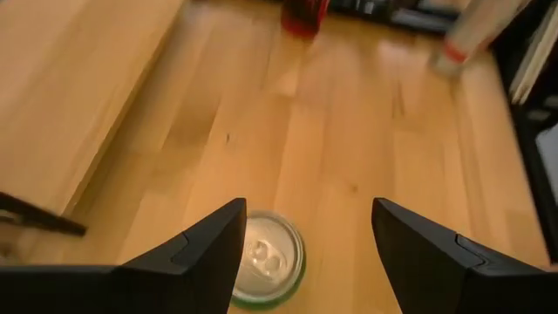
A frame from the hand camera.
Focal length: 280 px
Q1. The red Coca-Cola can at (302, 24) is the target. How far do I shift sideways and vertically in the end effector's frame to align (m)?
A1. Shift 0.021 metres right and 0.103 metres up.

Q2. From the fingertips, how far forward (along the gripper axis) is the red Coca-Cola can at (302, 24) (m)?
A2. 0.379 metres in the pointing direction.

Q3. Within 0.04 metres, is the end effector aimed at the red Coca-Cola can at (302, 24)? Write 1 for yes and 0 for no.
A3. 0

